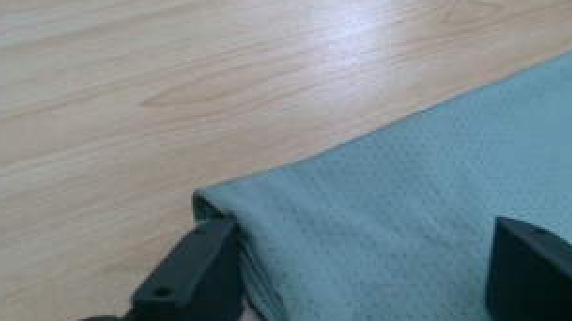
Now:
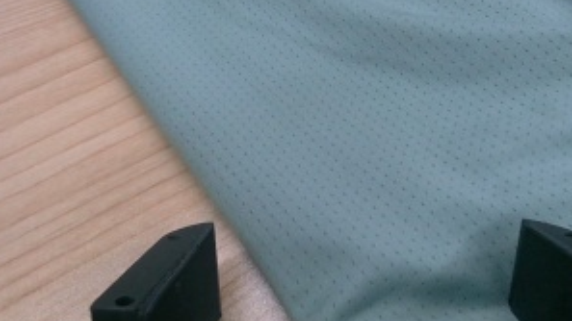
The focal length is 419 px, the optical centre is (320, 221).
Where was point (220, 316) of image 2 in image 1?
moved
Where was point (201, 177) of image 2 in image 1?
moved
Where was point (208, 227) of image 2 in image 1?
on the gripper
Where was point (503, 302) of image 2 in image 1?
moved
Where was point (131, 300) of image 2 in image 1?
on the gripper
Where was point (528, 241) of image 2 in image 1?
on the gripper
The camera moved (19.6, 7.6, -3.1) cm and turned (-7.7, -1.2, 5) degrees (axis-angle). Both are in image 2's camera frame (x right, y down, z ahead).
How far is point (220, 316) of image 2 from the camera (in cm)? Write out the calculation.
Same point in image 1: it moved, so can't triangulate
Depth by eye ≈ 10.2 cm
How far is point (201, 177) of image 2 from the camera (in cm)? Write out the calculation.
Same point in image 1: it moved, so can't triangulate
Depth by eye ≈ 10.4 cm
